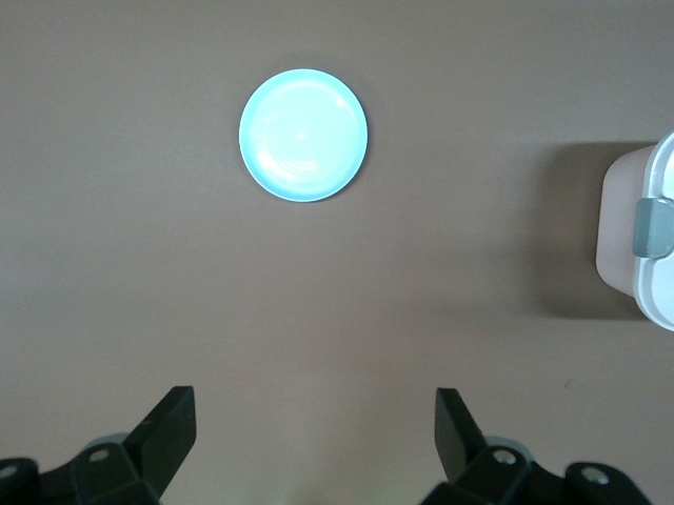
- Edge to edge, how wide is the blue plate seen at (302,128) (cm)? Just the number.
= 18.4
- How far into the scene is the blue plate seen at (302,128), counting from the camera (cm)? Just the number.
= 59.0
